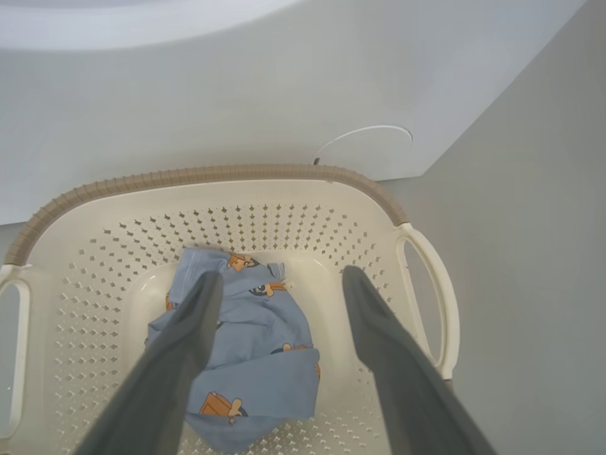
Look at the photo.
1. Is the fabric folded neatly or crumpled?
Crumpled
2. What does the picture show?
Two dark gripper fingers reach over a cream plastic basket with a crumpled blue-grey printed cloth inside.
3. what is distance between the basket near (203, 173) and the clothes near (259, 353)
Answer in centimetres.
about 16.3 centimeters
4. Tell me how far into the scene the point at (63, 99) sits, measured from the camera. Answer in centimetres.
about 17.0 centimeters
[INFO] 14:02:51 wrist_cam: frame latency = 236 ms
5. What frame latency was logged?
The logged frame latency was 236 ms.
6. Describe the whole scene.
A cream basket with small holes, side handles and a tan rim sits in front of a white, smooth-surfaced object. A blue-grey cloth with brown and orange cartoon-like prints lies in the bottom of the basket. Two dark, blurry gripper fingers extend into view from below, and a plain grey surface is on the right.
